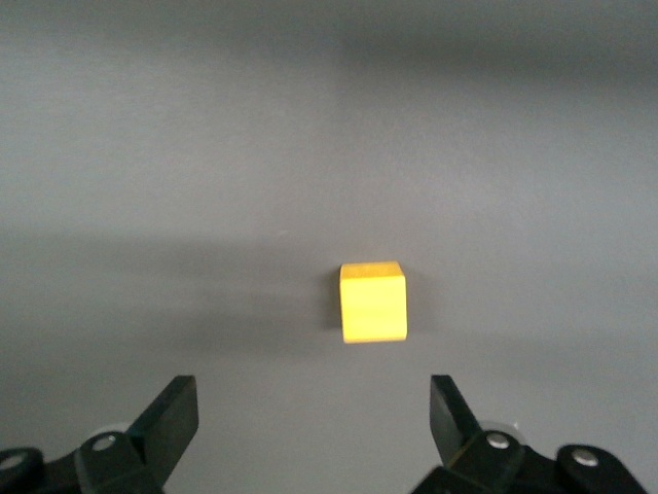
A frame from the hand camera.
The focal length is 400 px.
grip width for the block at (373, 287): 48 millimeters
